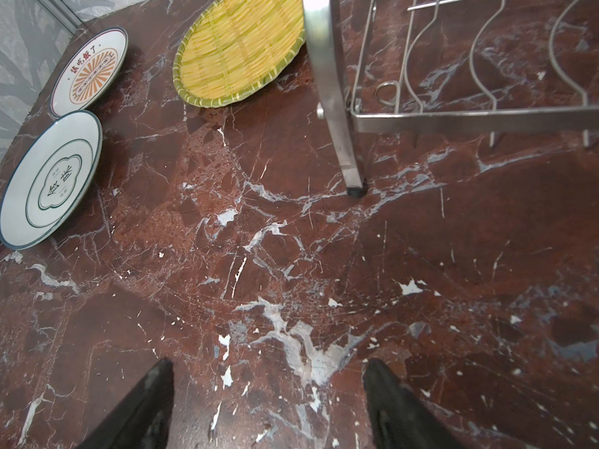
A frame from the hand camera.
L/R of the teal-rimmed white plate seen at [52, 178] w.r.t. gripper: left
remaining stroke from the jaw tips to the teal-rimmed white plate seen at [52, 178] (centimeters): 31.8
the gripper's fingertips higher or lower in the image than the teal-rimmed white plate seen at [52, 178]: lower
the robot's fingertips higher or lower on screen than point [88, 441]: higher
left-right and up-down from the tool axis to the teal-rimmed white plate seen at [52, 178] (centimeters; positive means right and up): -31.0, -3.6
